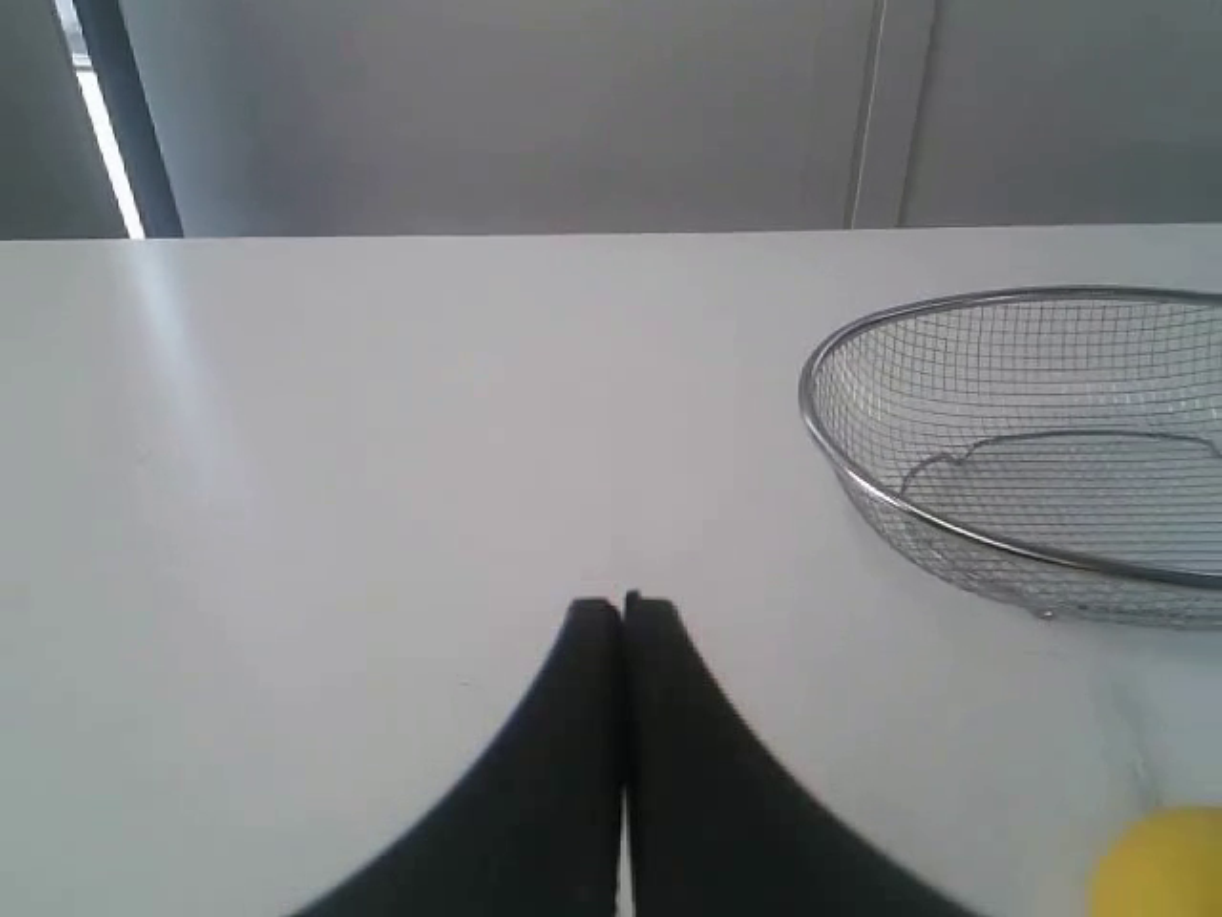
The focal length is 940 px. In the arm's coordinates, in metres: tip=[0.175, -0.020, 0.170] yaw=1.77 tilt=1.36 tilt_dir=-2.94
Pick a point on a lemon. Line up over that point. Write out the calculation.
Lemon: at (1165, 862)
Going straight down, the gripper lands: below the image
Offset right in the image ≈ 0.140 m
Offset up in the image ≈ 0.054 m
Image right, in the arm's axes = (cos(yaw), sin(yaw)) = (cos(1.77), sin(1.77)) = (-0.198, 0.980)
Image up, in the arm's axes = (-sin(yaw), cos(yaw)) = (-0.980, -0.198)
Move = offset right · image right + offset up · image up = 0.140 · (-0.198, 0.980) + 0.054 · (-0.980, -0.198) = (-0.081, 0.127) m
New position = tip + move = (0.175, -0.020) + (-0.081, 0.127) = (0.094, 0.107) m
Distance to move = √((-0.081)² + 0.127²) = 0.151 m
Lined up before moving (within 0.02 m)? 0.151 ≥ 0.02, so no
